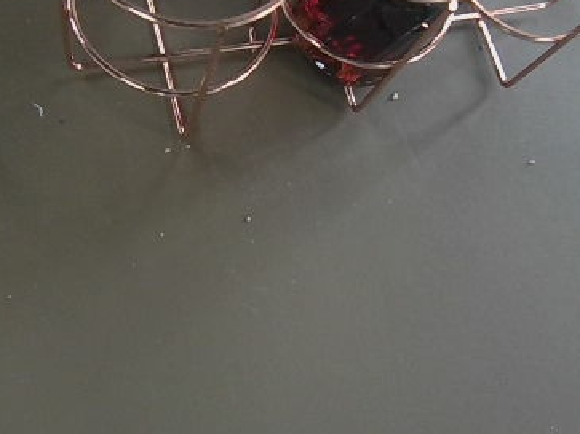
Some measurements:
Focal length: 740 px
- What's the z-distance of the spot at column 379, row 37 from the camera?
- 0.308 metres or so.
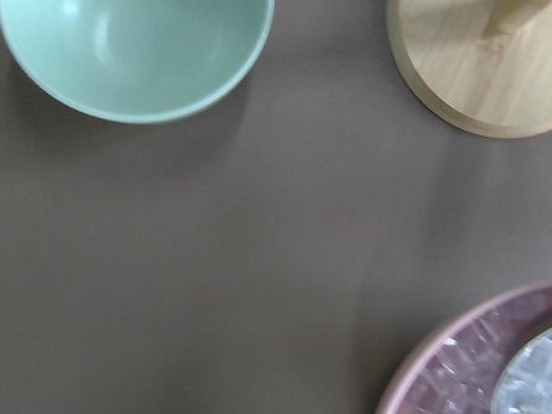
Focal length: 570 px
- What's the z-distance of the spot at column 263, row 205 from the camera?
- 0.343 metres or so.
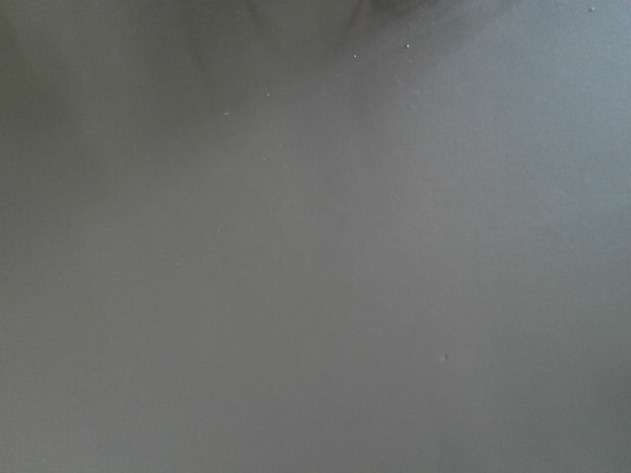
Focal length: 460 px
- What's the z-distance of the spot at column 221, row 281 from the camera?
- 0.314 metres or so.
